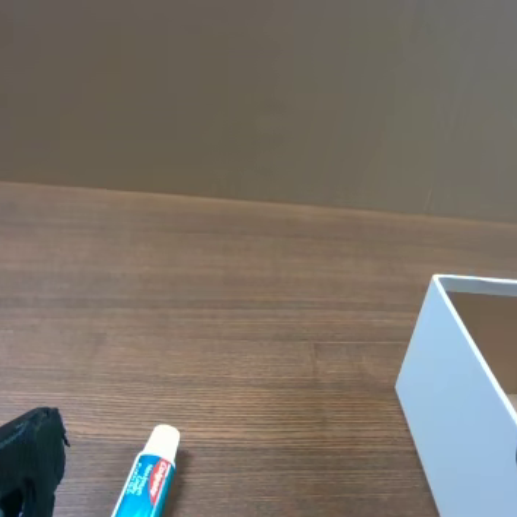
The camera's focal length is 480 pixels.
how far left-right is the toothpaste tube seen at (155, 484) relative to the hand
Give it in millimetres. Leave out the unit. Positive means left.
+71
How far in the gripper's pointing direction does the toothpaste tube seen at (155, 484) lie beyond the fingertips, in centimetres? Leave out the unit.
10
